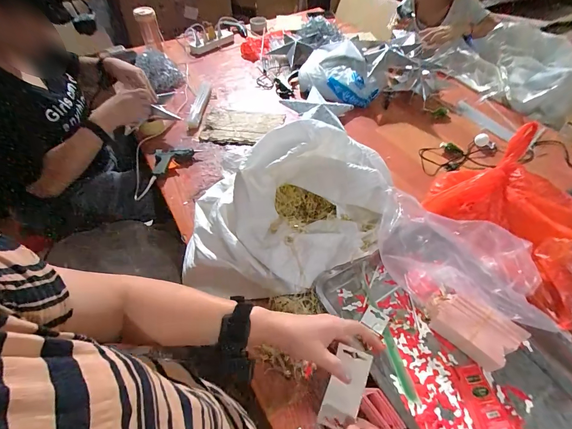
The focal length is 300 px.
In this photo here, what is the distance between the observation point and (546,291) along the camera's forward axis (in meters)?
0.57

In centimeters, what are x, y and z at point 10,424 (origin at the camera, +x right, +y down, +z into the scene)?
(-14.4, 11.0, 15.4)

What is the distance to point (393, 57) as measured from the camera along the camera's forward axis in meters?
1.01

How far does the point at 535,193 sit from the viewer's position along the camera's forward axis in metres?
0.61

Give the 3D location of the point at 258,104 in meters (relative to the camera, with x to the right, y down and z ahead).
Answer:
(-0.099, -0.395, 1.061)

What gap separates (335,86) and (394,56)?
0.21 meters

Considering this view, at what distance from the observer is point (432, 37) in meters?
1.18

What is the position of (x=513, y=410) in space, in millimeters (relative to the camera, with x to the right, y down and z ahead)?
(383, 329, 496)

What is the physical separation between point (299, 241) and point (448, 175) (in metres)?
0.41

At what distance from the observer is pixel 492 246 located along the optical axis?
23.20 inches

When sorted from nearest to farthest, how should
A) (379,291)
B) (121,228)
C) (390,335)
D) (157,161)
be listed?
1. (390,335)
2. (379,291)
3. (157,161)
4. (121,228)

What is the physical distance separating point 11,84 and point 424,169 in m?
1.11

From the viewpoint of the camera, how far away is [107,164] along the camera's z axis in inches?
41.36

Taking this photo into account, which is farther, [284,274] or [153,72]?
[153,72]

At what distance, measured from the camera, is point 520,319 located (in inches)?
21.39

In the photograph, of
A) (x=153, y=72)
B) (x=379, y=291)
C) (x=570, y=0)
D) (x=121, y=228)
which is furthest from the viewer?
(x=570, y=0)

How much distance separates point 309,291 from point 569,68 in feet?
3.85

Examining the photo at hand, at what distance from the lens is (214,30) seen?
4.636ft

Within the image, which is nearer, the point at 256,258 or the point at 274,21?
the point at 256,258

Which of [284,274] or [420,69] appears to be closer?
[284,274]

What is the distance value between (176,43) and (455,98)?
129.1 centimetres

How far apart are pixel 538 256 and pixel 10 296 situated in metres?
0.79

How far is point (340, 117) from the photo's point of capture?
1.01 meters
